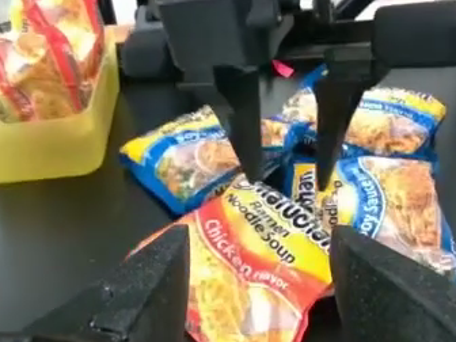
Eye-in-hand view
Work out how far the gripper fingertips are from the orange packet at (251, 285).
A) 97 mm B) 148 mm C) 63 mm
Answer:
B) 148 mm
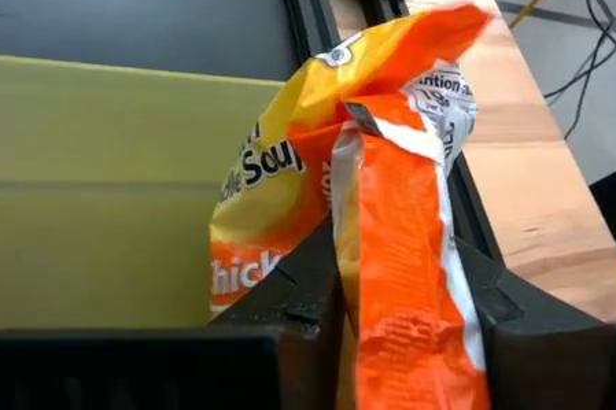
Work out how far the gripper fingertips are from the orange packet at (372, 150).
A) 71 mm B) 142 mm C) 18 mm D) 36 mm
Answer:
D) 36 mm
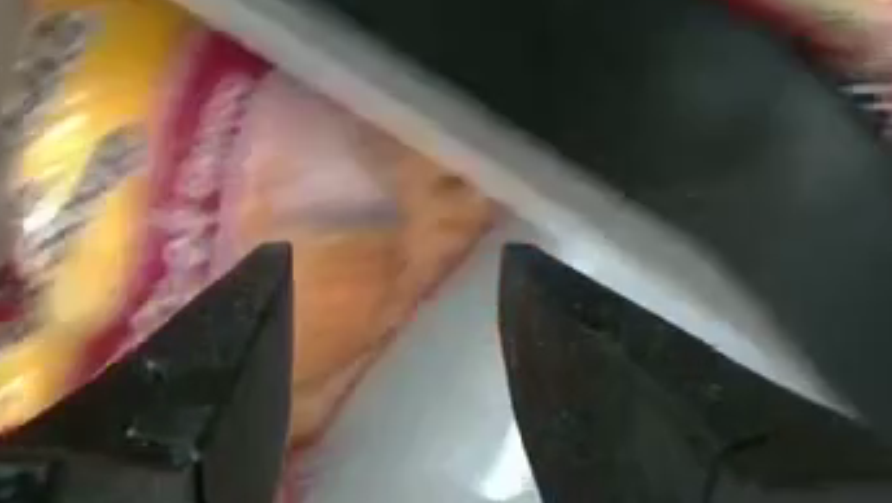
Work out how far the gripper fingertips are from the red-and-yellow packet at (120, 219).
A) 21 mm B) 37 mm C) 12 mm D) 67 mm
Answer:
D) 67 mm
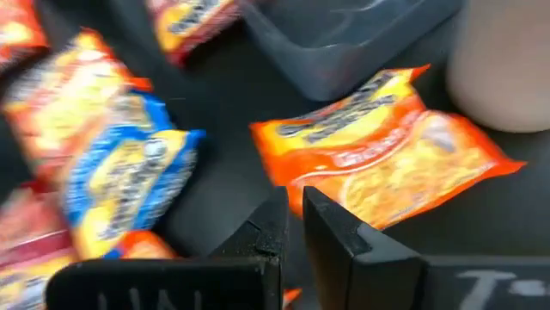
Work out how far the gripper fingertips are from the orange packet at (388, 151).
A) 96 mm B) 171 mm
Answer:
A) 96 mm
